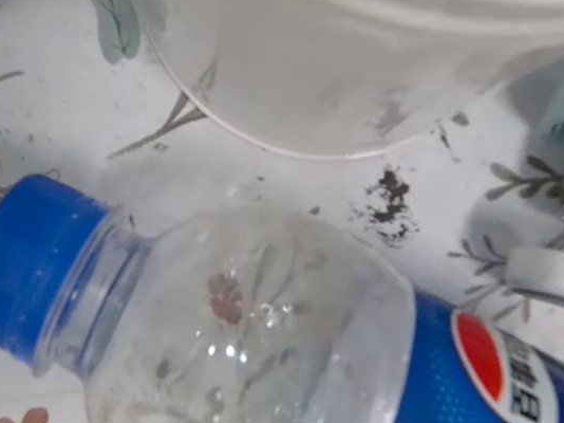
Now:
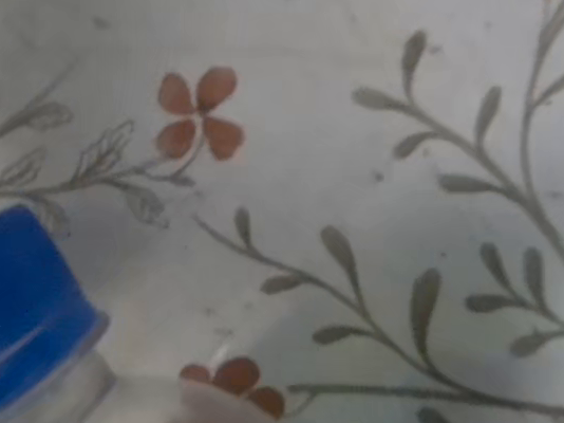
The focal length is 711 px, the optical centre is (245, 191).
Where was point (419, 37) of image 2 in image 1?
[163, 363]
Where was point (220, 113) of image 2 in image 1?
out of view
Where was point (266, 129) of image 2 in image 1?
out of view
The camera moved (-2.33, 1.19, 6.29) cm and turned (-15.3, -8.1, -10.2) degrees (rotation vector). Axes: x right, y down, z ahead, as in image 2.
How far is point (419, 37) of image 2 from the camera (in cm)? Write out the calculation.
Same point in image 1: (163, 363)
Lens distortion: small, but non-square pixels can throw off triangulation
Estimated depth ≈ 10.5 cm
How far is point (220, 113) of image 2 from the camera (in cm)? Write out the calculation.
Same point in image 1: out of view, so can't triangulate
Estimated depth ≈ 11.0 cm
